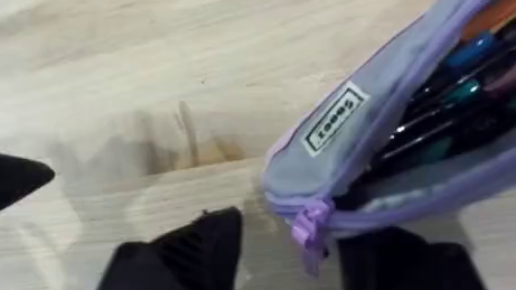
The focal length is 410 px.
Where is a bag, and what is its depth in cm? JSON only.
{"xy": [318, 157], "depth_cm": 19.0}
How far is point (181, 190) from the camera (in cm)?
28.4
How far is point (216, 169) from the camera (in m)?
0.28
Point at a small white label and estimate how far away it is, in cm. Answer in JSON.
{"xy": [353, 97], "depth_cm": 19.6}
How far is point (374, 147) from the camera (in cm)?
16.1
